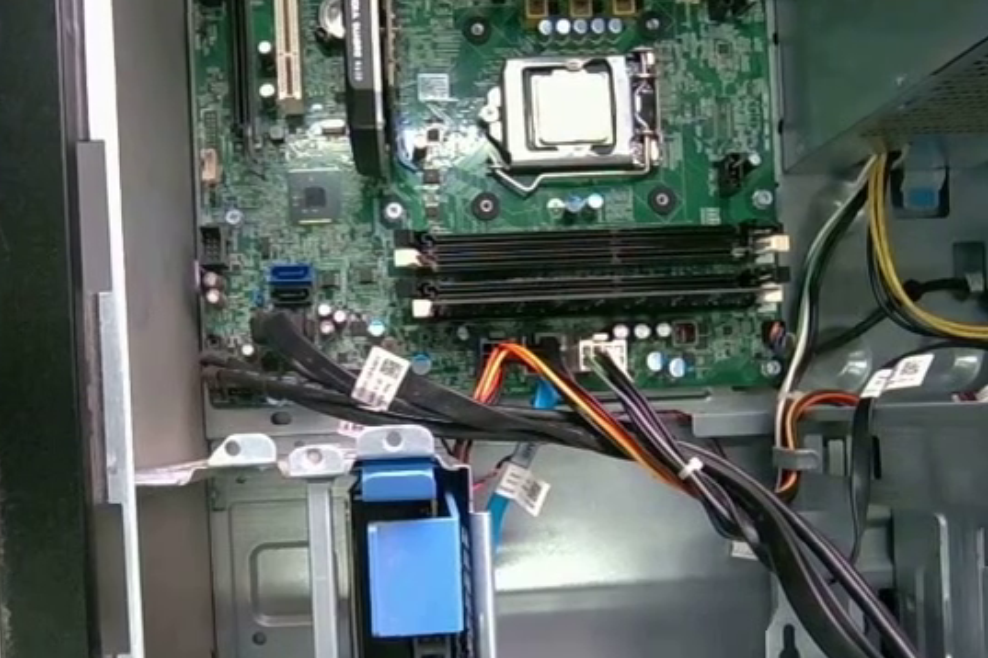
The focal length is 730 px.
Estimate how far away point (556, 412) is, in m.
0.26
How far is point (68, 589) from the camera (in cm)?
14.5
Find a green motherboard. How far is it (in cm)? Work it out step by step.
Position in the image: (286, 193)
Endpoints: (199, 186), (775, 186)
Size in the image = 775 - 199 = 576 px
Real size ≈ 24.4 cm
Distance from the camera = focal length · real size / size in the image = 730 · 24.4 / 576 = 30.9 cm
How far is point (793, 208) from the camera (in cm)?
31.9
